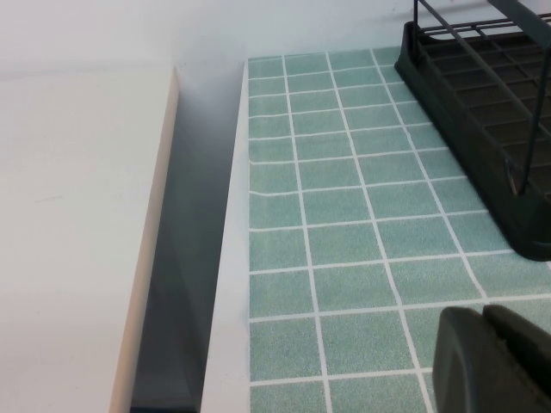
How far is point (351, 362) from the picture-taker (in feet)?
0.99

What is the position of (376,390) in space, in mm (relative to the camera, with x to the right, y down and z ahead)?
(54, 97, 286)

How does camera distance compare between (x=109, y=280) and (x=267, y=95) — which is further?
(x=267, y=95)

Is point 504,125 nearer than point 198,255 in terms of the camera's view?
Yes

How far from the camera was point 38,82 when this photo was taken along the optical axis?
684 mm

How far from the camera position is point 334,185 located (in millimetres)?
432

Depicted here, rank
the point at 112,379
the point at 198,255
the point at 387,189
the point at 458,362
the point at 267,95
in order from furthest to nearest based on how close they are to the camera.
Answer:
the point at 198,255
the point at 267,95
the point at 387,189
the point at 112,379
the point at 458,362

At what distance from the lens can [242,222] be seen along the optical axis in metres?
0.42

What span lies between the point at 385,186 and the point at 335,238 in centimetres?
7.5

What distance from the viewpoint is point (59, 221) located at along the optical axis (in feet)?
1.53

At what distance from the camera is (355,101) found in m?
0.54

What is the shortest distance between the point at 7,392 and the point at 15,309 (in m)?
0.07

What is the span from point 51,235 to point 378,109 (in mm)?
328

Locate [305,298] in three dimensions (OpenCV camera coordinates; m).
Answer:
(0.018, 0.057, 0.341)

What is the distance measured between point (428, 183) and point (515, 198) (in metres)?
0.09

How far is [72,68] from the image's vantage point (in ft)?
2.20

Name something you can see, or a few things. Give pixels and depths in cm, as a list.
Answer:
- pale board (78, 242): 44.4 cm
- green tiled table (344, 189): 42.7 cm
- rack (482, 120): 44.9 cm

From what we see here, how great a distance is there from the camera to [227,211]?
431mm
